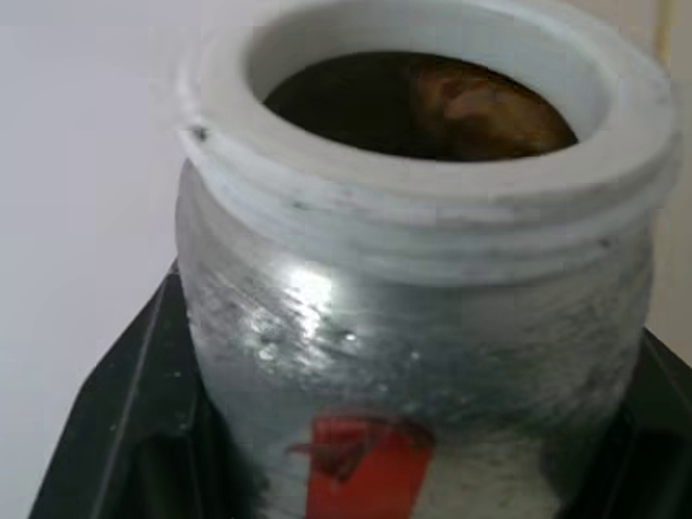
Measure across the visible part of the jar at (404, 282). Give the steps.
Actual size ~ 4.4 cm
Edges: (183, 277), (650, 289)
Size in pixels = sqrt((650 - 183)**2 + (289 - 277)**2) = 467 px
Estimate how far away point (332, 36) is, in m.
0.06
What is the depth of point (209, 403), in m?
0.06
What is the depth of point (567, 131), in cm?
6.2
